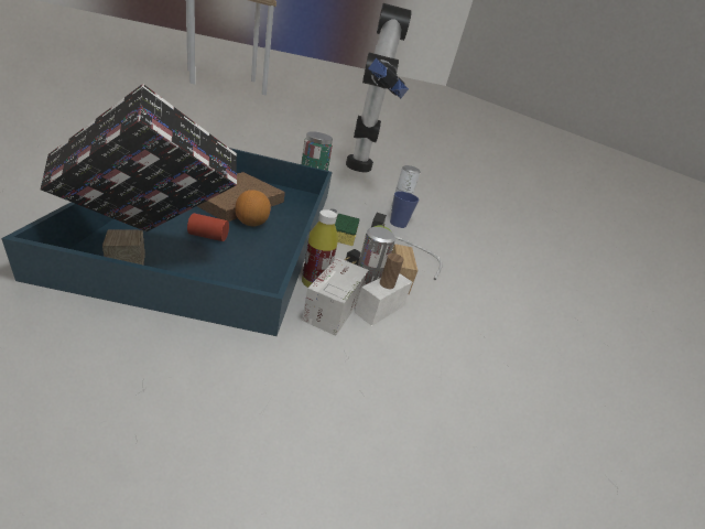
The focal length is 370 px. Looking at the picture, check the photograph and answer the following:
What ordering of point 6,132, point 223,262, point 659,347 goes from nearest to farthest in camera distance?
1. point 223,262
2. point 659,347
3. point 6,132

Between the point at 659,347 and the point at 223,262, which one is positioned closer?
the point at 223,262

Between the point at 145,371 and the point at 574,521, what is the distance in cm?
55.2

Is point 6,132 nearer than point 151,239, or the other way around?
point 151,239

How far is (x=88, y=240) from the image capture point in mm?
672

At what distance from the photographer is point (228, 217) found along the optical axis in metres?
0.829

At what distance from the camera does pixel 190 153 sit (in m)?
0.499

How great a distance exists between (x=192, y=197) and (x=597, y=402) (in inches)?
28.87

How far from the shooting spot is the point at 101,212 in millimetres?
582

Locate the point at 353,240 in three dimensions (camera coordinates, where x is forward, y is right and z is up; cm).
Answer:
(85.9, 0.1, 5.5)

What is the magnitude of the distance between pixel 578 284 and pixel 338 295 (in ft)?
2.324

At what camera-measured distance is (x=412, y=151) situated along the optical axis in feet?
5.779

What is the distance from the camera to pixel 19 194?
2.473 feet

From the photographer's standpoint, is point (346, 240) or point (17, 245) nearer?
point (17, 245)

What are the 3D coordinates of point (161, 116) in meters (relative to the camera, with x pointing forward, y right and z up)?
(0.473, -0.244, 0.189)

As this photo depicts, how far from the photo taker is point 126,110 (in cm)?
46.3

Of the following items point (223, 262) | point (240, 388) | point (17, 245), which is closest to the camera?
point (240, 388)

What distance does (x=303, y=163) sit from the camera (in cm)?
110.3

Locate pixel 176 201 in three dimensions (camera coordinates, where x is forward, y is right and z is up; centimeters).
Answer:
(58.6, -27.8, 10.0)

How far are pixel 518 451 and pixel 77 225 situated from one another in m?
0.788

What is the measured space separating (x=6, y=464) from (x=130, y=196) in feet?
1.172

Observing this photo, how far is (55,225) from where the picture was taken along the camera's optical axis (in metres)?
0.600

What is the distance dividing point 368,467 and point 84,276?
1.576 ft
